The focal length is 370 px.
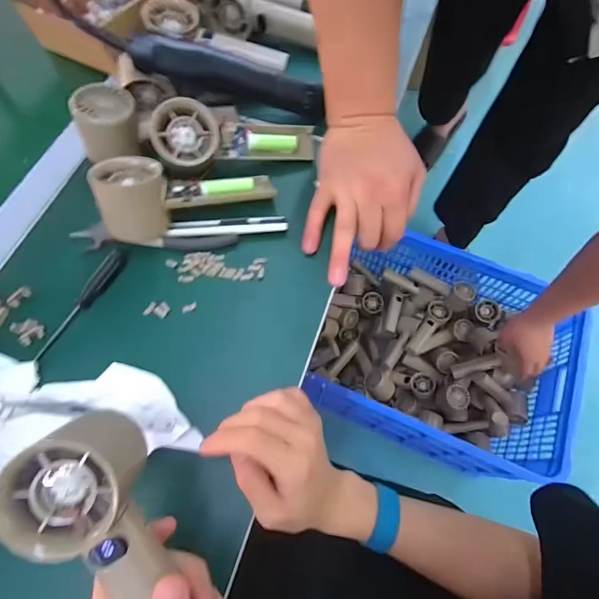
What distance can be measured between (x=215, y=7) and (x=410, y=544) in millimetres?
597

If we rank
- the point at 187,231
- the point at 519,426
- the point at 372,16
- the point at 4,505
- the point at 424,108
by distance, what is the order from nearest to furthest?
the point at 4,505
the point at 372,16
the point at 187,231
the point at 519,426
the point at 424,108

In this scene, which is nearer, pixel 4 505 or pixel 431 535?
pixel 4 505

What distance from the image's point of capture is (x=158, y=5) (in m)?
0.396

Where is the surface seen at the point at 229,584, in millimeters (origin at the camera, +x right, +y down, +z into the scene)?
(-48, 195, 251)

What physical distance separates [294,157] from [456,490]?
814mm

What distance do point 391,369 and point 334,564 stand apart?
55.4 centimetres

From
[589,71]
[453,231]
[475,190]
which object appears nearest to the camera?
[589,71]

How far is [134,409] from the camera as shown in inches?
11.47

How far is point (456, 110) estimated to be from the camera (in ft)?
3.739

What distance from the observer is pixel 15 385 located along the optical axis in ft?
0.963

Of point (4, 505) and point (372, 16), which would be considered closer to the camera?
point (4, 505)

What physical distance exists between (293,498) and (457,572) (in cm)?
15.3

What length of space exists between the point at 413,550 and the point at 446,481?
2.089 ft

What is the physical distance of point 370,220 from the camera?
35.5cm

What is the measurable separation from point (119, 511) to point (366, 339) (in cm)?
82.2

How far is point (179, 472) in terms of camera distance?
273 mm

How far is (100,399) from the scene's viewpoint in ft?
0.961

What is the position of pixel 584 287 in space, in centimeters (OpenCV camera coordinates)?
(43.2, -1.7, 55.4)

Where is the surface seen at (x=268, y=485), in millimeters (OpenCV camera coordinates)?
(-22, 133, 261)

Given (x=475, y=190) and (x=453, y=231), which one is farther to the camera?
(x=453, y=231)

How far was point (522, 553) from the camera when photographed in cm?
28.7

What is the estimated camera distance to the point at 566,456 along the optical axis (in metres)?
0.667
